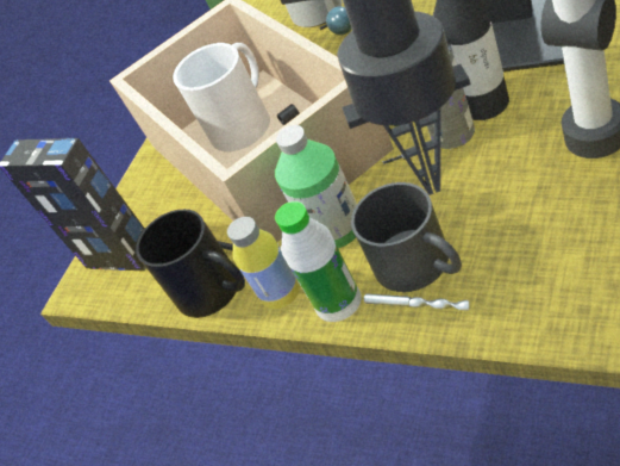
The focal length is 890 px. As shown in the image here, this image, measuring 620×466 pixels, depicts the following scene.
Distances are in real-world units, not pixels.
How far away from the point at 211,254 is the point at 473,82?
1.170 feet

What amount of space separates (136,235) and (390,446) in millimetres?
773

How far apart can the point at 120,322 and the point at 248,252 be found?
22.0cm

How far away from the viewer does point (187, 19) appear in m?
2.871

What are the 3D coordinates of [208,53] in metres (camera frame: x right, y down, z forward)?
(-0.130, -0.232, 1.153)

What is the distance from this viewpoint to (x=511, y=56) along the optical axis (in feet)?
3.580

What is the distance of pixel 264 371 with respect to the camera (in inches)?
72.63

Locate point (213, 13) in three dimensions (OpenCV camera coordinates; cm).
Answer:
(-12.7, -28.9, 117.9)

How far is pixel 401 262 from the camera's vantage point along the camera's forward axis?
886 mm

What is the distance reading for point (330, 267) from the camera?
0.874m

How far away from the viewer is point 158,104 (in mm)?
1198

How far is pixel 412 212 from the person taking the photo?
0.946 meters

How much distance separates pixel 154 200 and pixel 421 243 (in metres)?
0.427

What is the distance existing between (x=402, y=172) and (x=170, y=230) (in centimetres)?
27.6

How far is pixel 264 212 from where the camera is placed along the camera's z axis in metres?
1.003

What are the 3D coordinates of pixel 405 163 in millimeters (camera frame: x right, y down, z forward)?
(113, -82, 1047)

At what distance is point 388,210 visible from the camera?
0.945 metres
